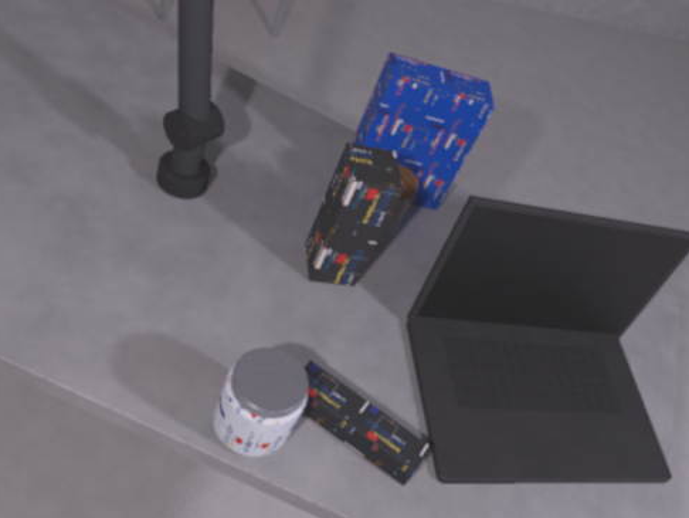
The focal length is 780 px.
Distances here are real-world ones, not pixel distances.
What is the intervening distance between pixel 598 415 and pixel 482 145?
188.6 cm

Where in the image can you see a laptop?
(539, 345)

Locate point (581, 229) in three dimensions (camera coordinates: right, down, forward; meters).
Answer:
(0.306, -0.039, 0.985)

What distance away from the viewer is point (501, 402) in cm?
101.7

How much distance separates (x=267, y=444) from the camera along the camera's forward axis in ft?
2.806

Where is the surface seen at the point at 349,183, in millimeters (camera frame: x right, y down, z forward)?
(7, -90, 943)

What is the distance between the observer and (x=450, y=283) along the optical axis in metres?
1.022

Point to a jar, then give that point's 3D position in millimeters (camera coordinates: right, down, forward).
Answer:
(261, 402), at (-85, 148, 811)

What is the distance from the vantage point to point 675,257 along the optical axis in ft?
3.454

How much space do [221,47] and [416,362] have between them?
194.2cm

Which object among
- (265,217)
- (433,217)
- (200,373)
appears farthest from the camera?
(433,217)

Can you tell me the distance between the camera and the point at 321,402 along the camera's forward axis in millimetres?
903

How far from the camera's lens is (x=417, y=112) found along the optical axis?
1102 millimetres

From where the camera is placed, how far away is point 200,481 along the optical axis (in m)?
1.690

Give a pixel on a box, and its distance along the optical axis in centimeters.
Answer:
(426,121), 111.4 centimeters

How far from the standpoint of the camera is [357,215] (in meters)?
0.977

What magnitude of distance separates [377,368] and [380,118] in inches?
13.95

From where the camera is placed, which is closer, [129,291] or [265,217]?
[129,291]

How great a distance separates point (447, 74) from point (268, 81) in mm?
1637
